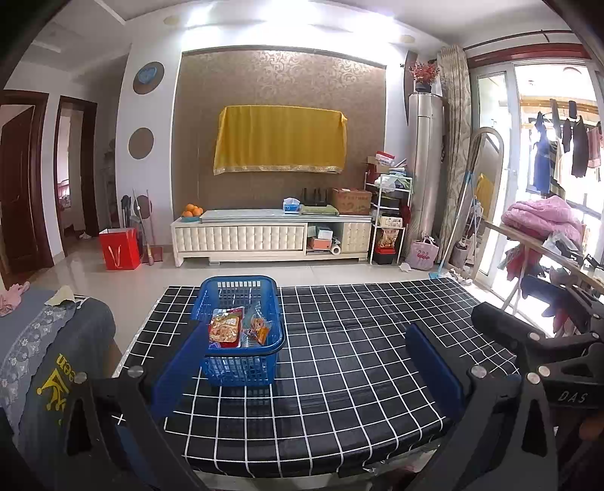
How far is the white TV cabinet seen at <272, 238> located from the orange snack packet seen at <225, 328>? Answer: about 144 cm
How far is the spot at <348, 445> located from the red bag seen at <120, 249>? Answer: about 216 cm
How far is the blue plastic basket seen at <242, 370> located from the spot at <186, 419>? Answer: about 15 cm
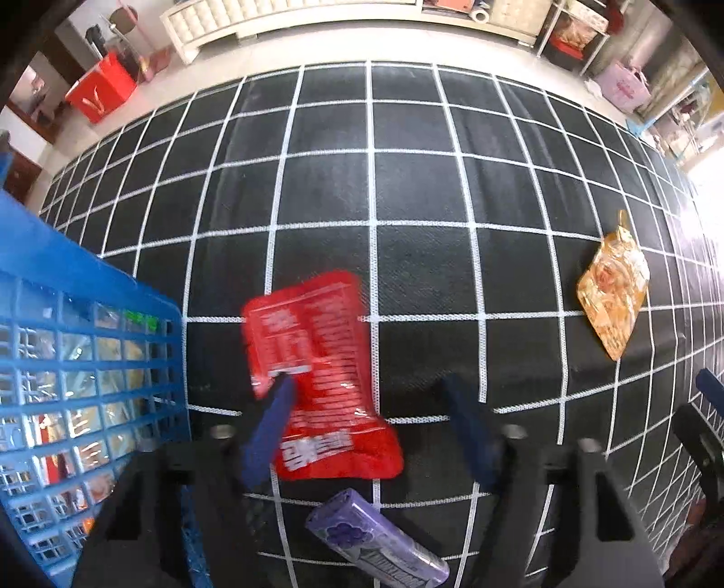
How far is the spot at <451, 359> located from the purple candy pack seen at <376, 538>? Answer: about 9 cm
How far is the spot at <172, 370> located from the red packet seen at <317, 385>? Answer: about 8 cm
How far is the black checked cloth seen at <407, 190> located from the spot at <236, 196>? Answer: about 9 cm
